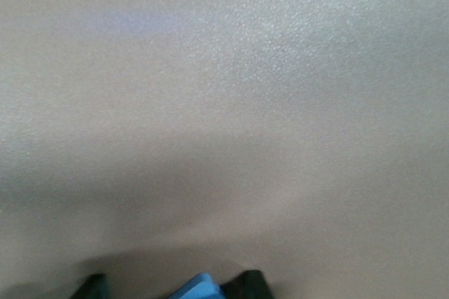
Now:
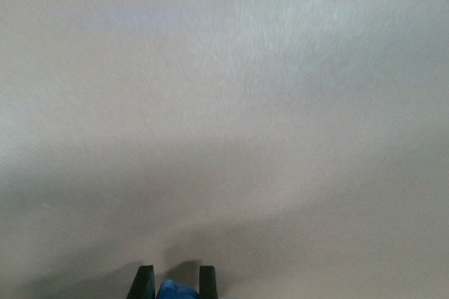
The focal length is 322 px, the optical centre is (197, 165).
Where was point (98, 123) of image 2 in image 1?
[59, 115]
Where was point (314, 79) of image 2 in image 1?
[316, 64]
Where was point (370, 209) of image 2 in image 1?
[380, 218]
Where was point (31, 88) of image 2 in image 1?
out of view
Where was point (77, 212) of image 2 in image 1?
[36, 219]
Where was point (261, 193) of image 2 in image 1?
[252, 199]
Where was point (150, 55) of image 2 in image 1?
[121, 33]
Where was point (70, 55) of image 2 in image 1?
[25, 32]
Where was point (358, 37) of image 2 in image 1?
[369, 15]
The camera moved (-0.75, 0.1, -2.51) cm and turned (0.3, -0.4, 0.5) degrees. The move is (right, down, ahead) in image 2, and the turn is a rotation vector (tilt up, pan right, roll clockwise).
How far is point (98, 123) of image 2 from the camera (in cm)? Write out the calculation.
Same point in image 1: (59, 115)
Lens distortion: small
Corrected for the turn = (59, 115) rotated by (-0.3, 0.4, -0.5) degrees = (61, 118)
Parallax in x = 61 - 98 = -37 px
Pixels from centre = 61 - 197 = -136 px
Depth = (focal length · move right - pixels from centre · move ahead) / parallax = (322 · (-0.75) - (-136) · (-2.51)) / (-37) = (-241.5 - 341.36) / (-37) = -582.86 / (-37) = 15.8 cm
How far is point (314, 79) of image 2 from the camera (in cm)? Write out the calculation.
Same point in image 1: (316, 64)
Lens distortion: small
Corrected for the turn = (316, 64) rotated by (-0.3, 0.4, -0.5) degrees = (317, 65)
Parallax in y = 65 - 79 = -14 px
Pixels from centre = 65 - 165 = -100 px
Depth = (focal length · move down - pixels from centre · move ahead) / parallax = (322 · 0.1 - (-100) · (-2.51)) / (-14) = (32.2 - 251) / (-14) = -218.8 / (-14) = 15.6 cm
